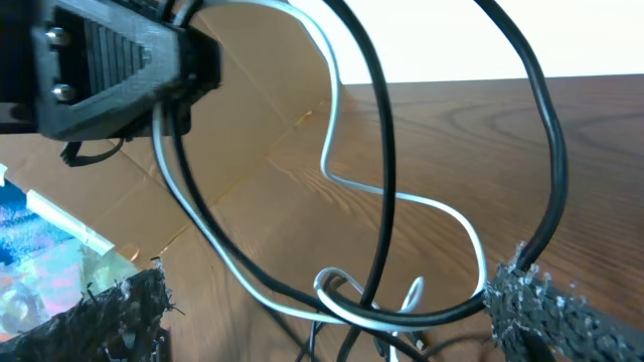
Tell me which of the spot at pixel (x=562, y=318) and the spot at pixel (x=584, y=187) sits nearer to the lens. the spot at pixel (x=562, y=318)
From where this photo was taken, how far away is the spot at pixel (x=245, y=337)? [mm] roughly 484 mm
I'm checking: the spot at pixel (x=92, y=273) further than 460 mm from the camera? yes
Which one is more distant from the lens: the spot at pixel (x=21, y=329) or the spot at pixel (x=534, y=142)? the spot at pixel (x=21, y=329)
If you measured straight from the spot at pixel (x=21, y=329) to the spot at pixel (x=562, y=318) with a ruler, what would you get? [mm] roughly 1198 mm
